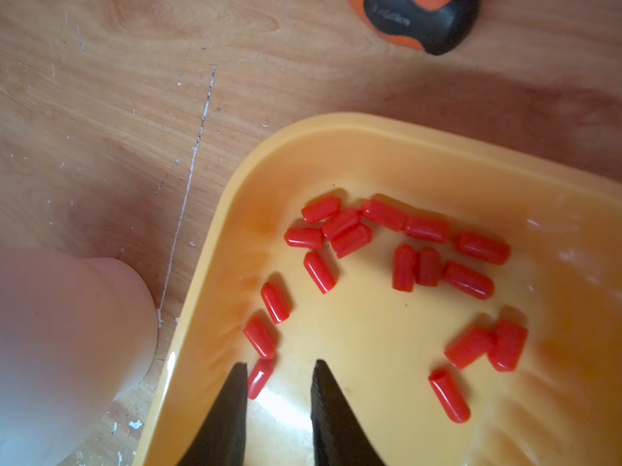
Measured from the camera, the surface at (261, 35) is 17.4 cm away.
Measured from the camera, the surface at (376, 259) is 15.9 cm away.
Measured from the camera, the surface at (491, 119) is 15.1 cm away.
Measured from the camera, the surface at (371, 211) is 15.1 cm away.
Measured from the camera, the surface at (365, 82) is 16.3 cm away.
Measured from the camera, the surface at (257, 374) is 16.0 cm away.
